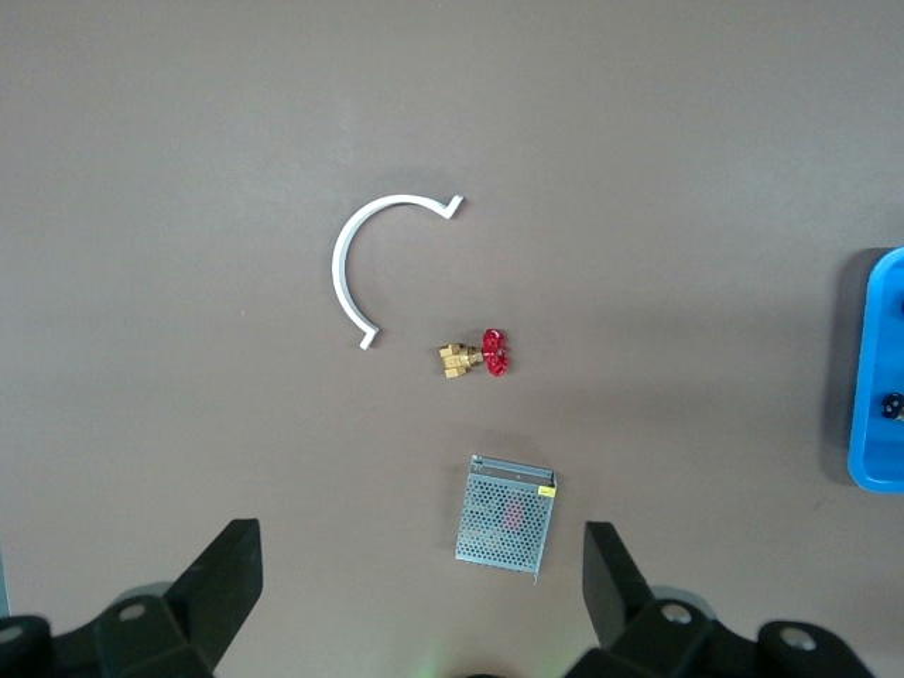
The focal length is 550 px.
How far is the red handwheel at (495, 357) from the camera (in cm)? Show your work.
Real size ≈ 5.0 cm
Opposite edges: (495, 329), (495, 376)
Apparent size = 376 − 329 = 47 px
Distance from the camera = focal length × real size / apparent size = 550 × 5.0 / 47 = 58.5 cm
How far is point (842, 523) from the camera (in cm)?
62.8
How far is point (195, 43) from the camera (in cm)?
59.8
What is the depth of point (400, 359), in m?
0.64
